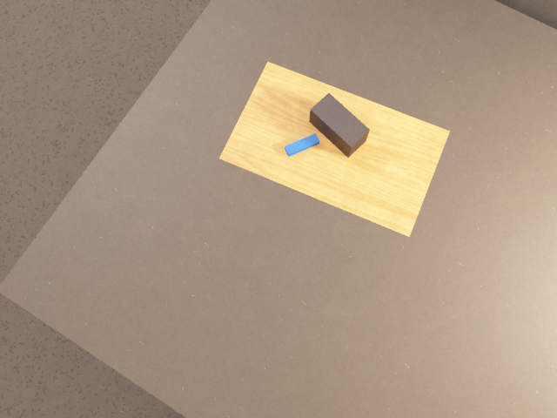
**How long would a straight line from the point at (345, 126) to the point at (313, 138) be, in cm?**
8.0 cm

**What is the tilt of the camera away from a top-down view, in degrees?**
16 deg

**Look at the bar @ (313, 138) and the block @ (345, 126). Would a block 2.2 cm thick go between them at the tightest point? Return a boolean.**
false

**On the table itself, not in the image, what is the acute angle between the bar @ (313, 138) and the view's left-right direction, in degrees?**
24 deg

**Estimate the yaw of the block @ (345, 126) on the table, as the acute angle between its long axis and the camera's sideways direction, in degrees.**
46 deg

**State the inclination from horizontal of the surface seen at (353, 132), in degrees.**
0 deg

